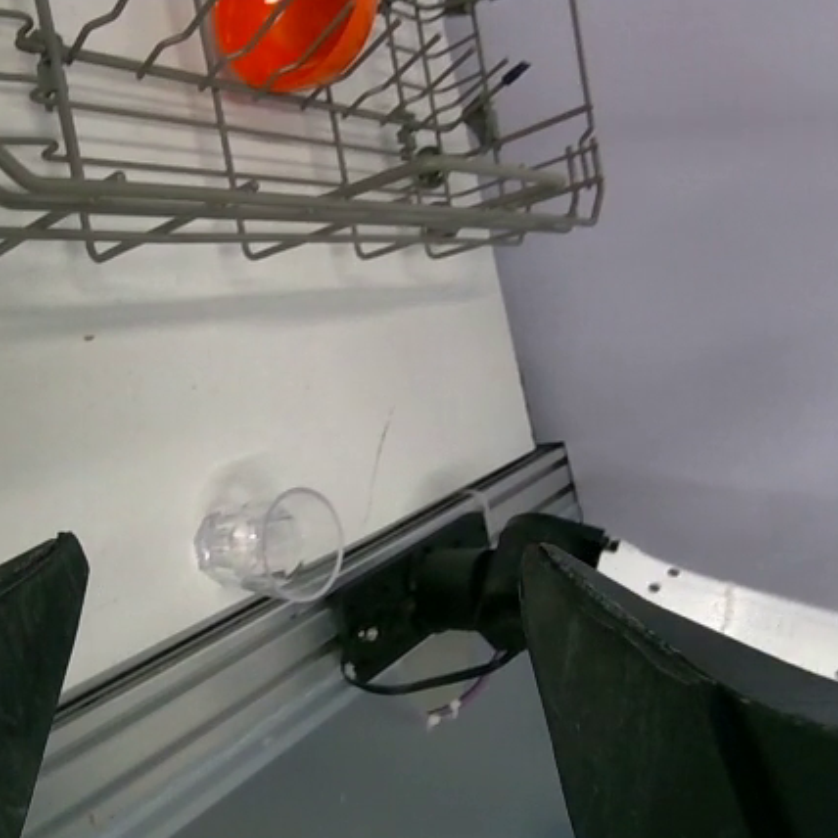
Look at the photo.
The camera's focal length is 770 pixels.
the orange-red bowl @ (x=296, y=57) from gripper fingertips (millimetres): 426
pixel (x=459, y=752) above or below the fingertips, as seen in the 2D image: below
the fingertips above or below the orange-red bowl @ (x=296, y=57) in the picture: below
